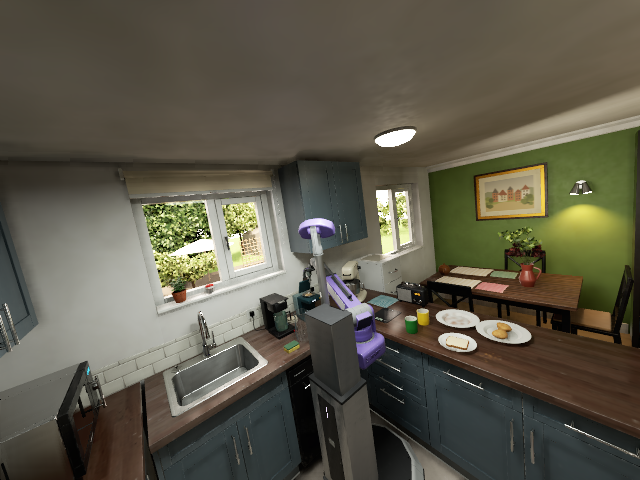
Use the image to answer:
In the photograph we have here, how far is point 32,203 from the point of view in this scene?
119.7 centimetres

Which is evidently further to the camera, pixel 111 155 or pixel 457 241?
pixel 457 241

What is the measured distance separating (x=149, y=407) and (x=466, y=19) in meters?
2.107

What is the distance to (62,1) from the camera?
0.444 metres

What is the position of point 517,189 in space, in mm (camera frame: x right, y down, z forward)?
(2600, -665, 3023)

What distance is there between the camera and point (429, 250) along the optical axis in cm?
392.2

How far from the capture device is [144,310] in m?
1.493

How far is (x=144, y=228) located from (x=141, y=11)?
143.2 centimetres

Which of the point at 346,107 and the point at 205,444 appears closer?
the point at 346,107

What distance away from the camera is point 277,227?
2107 millimetres

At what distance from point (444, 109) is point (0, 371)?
2.689 meters

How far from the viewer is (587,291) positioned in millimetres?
2724

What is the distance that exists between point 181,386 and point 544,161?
4315 millimetres

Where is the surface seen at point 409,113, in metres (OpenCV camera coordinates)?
(0.504, -0.712, 1.293)

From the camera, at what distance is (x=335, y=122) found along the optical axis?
126.8cm

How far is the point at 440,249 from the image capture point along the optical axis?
12.969 ft

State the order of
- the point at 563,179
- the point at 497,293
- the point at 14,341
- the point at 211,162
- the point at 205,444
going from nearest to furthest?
the point at 14,341, the point at 205,444, the point at 211,162, the point at 497,293, the point at 563,179

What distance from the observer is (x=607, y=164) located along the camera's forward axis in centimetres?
244.1

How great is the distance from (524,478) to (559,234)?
2.828 metres

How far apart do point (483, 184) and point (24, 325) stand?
449.7 cm

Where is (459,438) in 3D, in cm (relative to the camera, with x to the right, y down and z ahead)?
(84.6, 120.4, 139.3)

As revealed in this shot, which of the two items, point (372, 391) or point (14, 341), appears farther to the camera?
point (372, 391)

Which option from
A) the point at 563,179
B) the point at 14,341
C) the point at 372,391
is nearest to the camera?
the point at 14,341
